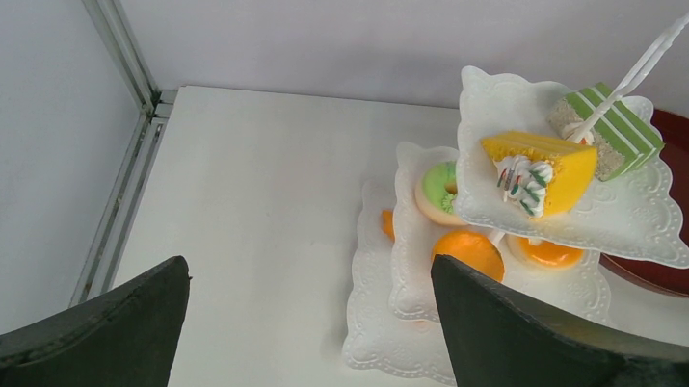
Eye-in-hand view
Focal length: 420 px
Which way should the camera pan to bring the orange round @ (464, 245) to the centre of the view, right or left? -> Right
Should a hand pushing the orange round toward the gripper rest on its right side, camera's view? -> Yes
